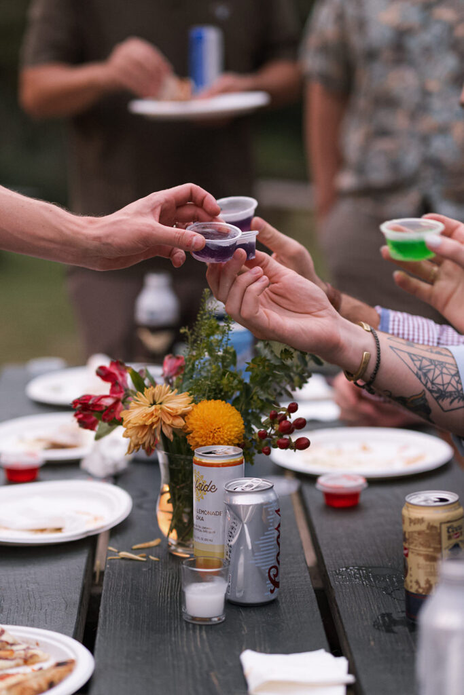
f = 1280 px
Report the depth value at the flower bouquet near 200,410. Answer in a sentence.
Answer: The flower bouquet near 200,410 sits 132 centimetres from the camera.
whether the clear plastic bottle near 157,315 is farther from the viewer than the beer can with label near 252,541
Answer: Yes.
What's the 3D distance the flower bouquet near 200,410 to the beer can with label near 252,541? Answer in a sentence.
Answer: The real-world distance between the flower bouquet near 200,410 and the beer can with label near 252,541 is approximately 15 centimetres.
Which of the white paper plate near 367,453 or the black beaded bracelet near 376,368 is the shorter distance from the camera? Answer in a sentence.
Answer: Between the white paper plate near 367,453 and the black beaded bracelet near 376,368, the one more in the foreground is the black beaded bracelet.
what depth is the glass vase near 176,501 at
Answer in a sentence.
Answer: The distance between the lens and the glass vase near 176,501 is 139 centimetres.
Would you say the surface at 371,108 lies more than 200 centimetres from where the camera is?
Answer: Yes.
